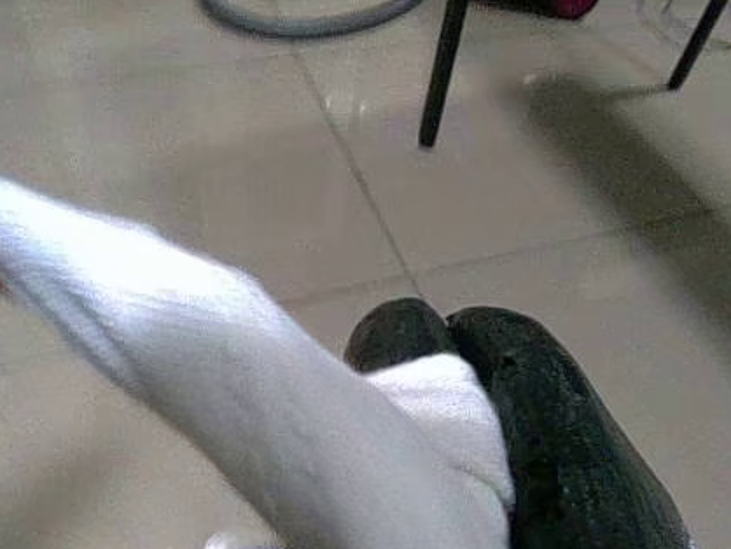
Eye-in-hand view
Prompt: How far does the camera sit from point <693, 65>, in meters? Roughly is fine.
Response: 1.31

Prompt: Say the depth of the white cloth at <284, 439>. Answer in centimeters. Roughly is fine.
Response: 7

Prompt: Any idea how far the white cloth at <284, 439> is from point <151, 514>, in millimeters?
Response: 732

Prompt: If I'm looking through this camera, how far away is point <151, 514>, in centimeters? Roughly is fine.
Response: 73

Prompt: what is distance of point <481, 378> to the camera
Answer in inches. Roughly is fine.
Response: 3

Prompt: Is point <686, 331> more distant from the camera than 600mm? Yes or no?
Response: yes

